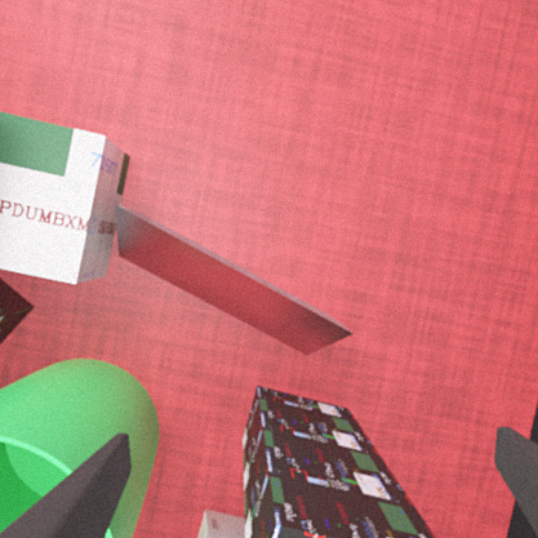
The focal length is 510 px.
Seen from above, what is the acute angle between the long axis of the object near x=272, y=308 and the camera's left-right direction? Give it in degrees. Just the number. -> 29
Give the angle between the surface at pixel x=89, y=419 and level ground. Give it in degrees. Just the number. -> 89
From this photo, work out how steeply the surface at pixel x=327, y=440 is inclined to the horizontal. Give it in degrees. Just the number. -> 90
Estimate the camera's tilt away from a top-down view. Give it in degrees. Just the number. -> 4
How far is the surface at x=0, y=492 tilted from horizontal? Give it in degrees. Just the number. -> 87
